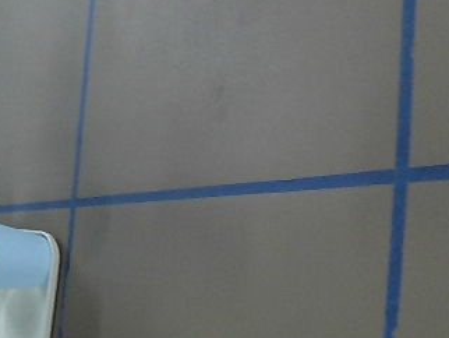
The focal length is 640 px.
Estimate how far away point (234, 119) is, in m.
0.546
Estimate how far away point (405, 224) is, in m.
0.418
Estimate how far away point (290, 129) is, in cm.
49.8
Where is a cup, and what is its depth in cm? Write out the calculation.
Pixel: (6, 257)
Endpoints: (4, 288), (12, 228)
Size in the image = sqrt((12 - 4)^2 + (288 - 228)^2) = 61 px
True size ≈ 6.5 cm
Distance from the camera = focal length * true size / size in the image = 640 * 6.5 / 61 = 68.2 cm
